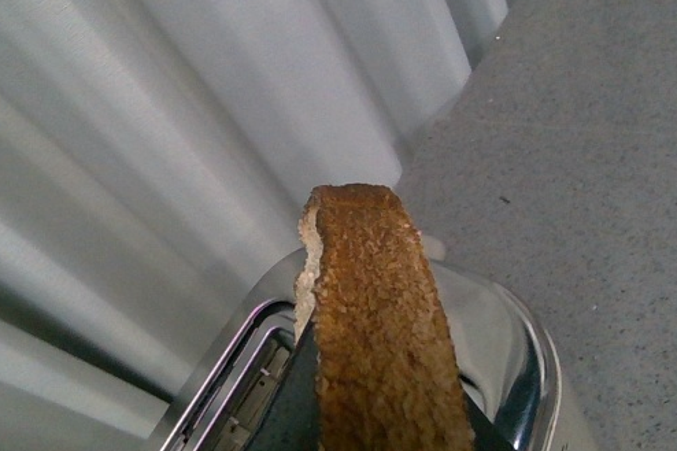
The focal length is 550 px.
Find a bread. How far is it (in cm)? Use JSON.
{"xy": [394, 421], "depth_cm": 6.2}
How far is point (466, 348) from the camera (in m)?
0.203
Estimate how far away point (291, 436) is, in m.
0.064
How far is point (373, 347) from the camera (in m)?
0.070
